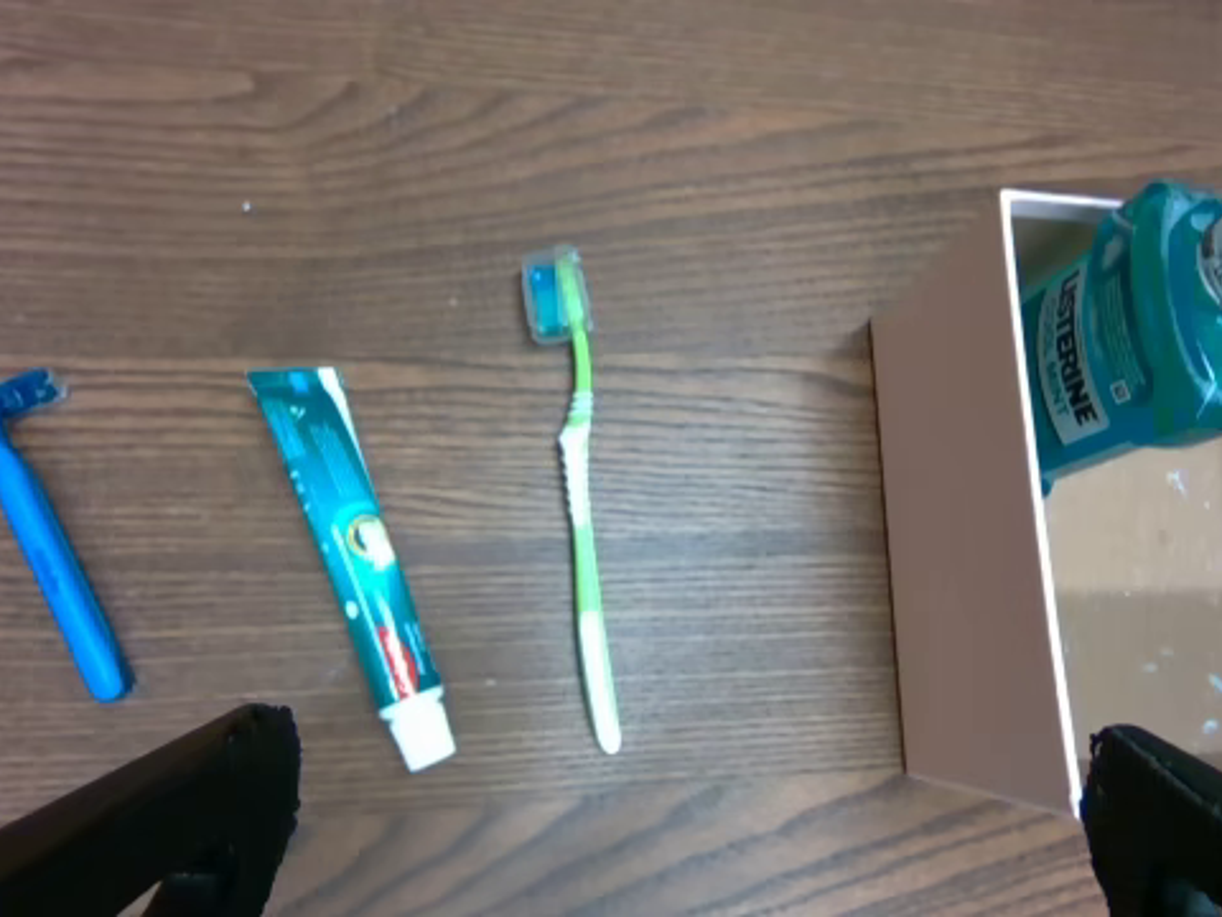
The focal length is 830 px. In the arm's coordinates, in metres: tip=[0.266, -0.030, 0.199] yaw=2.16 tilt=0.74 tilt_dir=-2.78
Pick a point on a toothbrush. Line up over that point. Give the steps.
Toothbrush: at (551, 268)
Going straight down, the gripper lands at: (566, 707)
Error right in the image: about -0.014 m
Error up in the image: about 0.162 m
Image right, in the arm's axes = (cos(yaw), sin(yaw)) = (cos(2.16), sin(2.16)) = (-0.556, 0.831)
Image up, in the arm's axes = (-sin(yaw), cos(yaw)) = (-0.831, -0.556)
Move = error right * image right + error up * image up = -0.014 * (-0.556, 0.831) + 0.162 * (-0.831, -0.556) = (-0.127, -0.102) m
Target = tip + move = (0.266, -0.030) + (-0.127, -0.102) = (0.139, -0.132) m
Length of the move = sqrt((-0.127)^2 + (-0.102)^2) = 0.163 m
Already lined up (within 0.02 m)? 0.163 >= 0.02, so no
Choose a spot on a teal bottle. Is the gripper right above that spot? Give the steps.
Teal bottle: at (1151, 319)
Going straight down, the gripper lands at: (566, 707)
Error right in the image: about 0.149 m
Error up in the image: about 0.106 m
Image right, in the arm's axes = (cos(yaw), sin(yaw)) = (cos(2.16), sin(2.16)) = (-0.556, 0.831)
Image up, in the arm's axes = (-sin(yaw), cos(yaw)) = (-0.831, -0.556)
Move = error right * image right + error up * image up = 0.149 * (-0.556, 0.831) + 0.106 * (-0.831, -0.556) = (-0.171, 0.065) m
Target = tip + move = (0.266, -0.030) + (-0.171, 0.065) = (0.095, 0.035) m
Length of the move = sqrt((-0.171)^2 + 0.065^2) = 0.183 m
Lined up (within 0.02 m)? 0.183 >= 0.02, so no
